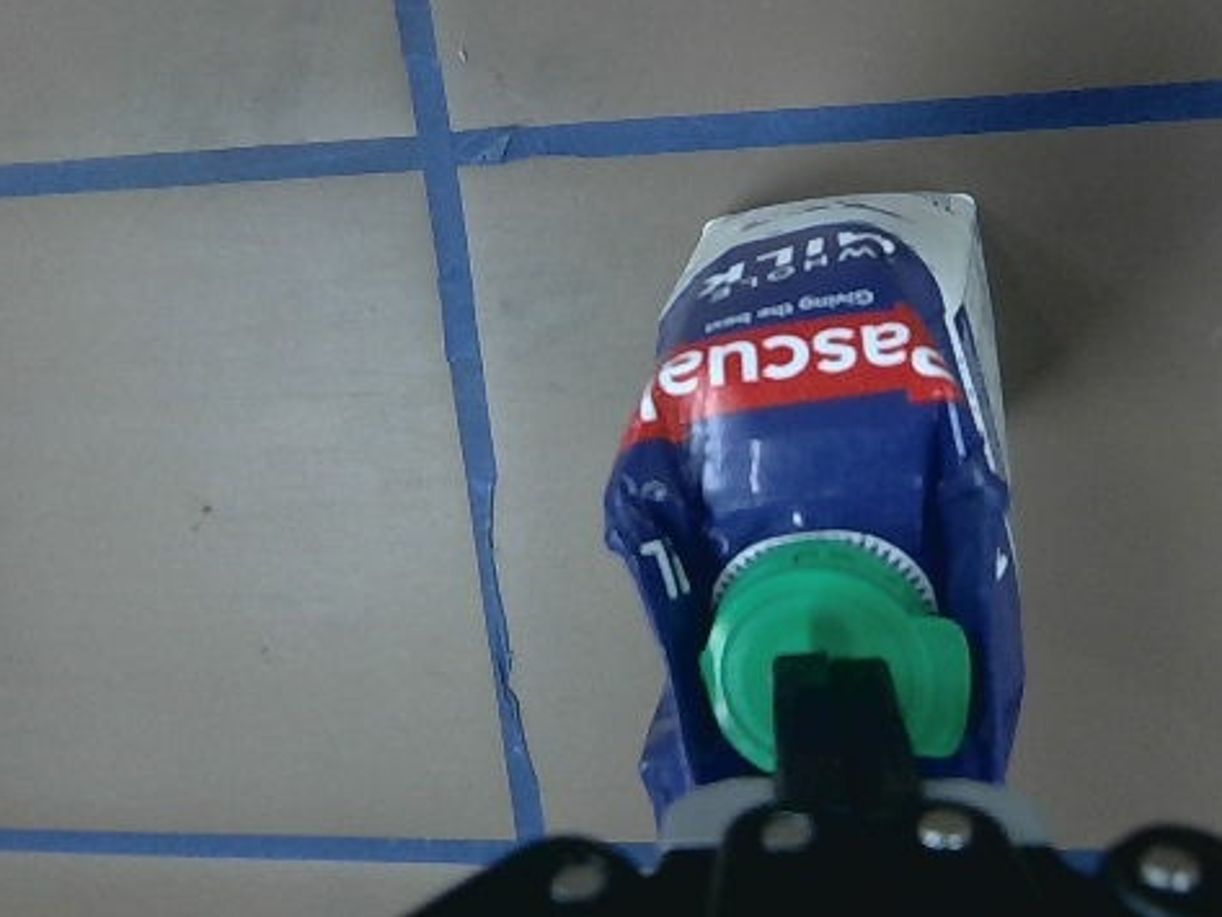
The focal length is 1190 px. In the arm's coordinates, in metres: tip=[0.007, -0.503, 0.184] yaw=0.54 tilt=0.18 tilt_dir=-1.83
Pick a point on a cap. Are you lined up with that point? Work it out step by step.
Cap: pixel (830, 649)
Going straight down, the gripper lands at: (871, 359)
Gap right in the picture ≈ 0.000 m
Gap up in the picture ≈ 0.015 m, after correcting for the viewing angle (in raw pixels, the point is below the landing spot)
Picture right, in the arm's axes = (cos(yaw), sin(yaw)) = (cos(0.54), sin(0.54)) = (0.858, 0.514)
Picture up, in the arm's axes = (-sin(yaw), cos(yaw)) = (-0.514, 0.858)
Move = gap right × picture right + gap up × picture up = 0.000 × (0.858, 0.514) + 0.015 × (-0.514, 0.858) = (-0.008, 0.013) m
Target = tip + move = (0.007, -0.503) + (-0.008, 0.013) = (-0.001, -0.490) m
Distance to move = √((-0.008)² + 0.013²) = 0.015 m
Lined up (within 0.02 m)? 0.015 < 0.02, so yes
